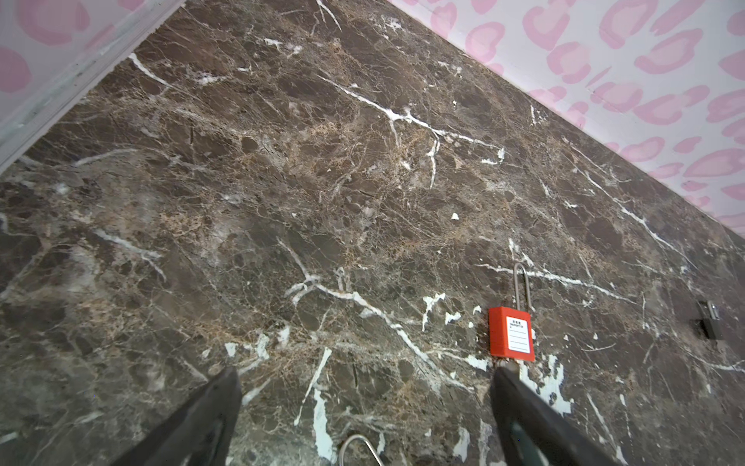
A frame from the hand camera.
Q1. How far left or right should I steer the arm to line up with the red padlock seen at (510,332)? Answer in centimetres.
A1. right 15.4 cm

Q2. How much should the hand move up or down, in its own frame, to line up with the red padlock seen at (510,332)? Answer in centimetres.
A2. down 11.6 cm

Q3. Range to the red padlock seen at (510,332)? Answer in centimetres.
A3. ~26.5 cm

